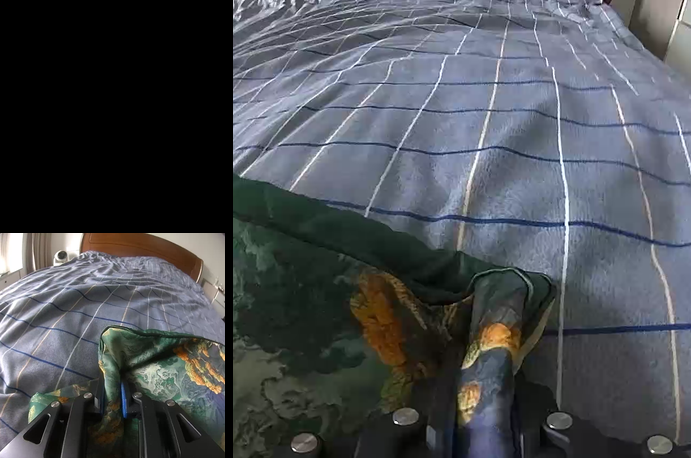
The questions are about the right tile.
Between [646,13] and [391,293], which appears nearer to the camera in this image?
[391,293]

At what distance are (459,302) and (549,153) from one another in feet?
0.39

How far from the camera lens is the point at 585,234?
0.15m

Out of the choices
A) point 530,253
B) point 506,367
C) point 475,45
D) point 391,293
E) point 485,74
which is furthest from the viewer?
point 475,45

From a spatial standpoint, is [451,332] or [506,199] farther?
[506,199]

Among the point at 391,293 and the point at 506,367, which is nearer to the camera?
the point at 506,367

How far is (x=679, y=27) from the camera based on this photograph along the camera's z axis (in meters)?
0.88

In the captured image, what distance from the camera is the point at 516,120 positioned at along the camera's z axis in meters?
0.22

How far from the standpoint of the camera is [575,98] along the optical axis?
0.26 meters

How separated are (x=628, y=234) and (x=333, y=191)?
154 millimetres

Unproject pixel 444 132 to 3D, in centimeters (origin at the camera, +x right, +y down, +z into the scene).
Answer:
(-1.1, -6.2, 20.7)

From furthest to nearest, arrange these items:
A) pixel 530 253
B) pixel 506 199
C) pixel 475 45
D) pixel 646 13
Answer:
pixel 646 13
pixel 475 45
pixel 506 199
pixel 530 253

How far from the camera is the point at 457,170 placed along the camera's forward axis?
178mm

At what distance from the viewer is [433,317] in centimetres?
10.6

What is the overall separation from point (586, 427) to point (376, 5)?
94.8 cm

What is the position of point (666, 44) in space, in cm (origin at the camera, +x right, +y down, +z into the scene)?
(78.8, -77.2, 97.9)

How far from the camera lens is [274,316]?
9.0cm

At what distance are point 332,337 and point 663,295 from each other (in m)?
0.14

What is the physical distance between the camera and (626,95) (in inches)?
11.38

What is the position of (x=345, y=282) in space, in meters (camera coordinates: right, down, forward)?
(-0.038, 0.017, 0.103)

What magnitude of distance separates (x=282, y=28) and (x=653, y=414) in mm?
867

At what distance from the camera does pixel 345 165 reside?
0.18 metres

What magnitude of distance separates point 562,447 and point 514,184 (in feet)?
0.43
